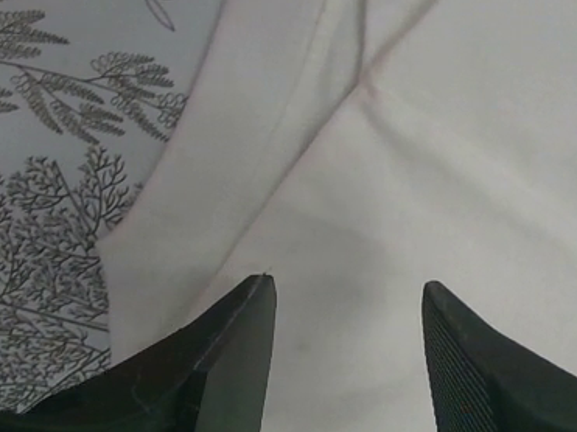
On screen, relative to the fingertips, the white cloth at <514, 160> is higher.
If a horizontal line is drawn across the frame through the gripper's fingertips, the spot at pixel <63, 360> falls below it.
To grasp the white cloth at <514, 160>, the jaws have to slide right.
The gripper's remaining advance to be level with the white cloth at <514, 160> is 5 cm.
